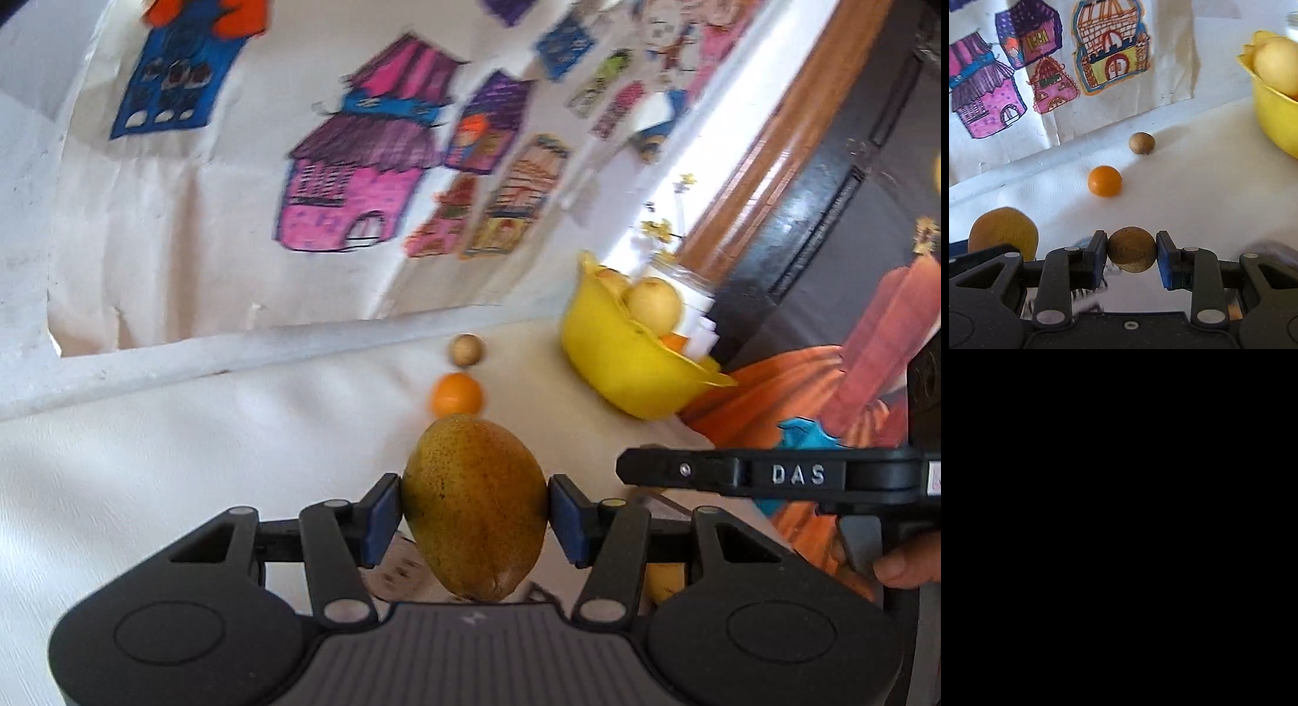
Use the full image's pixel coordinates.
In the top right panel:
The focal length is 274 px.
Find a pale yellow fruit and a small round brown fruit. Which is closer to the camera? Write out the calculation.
Pale yellow fruit: pixel (1283, 64), depth ≈ 19.7 cm
Small round brown fruit: pixel (1132, 254), depth ≈ 12.4 cm
Compare the depths: 12.4 < 19.7
Closer to the camera: small round brown fruit
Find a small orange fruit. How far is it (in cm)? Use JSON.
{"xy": [1105, 180], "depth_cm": 27.4}
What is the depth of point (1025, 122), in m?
0.27
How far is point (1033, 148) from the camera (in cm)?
29.5
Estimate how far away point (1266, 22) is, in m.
0.30
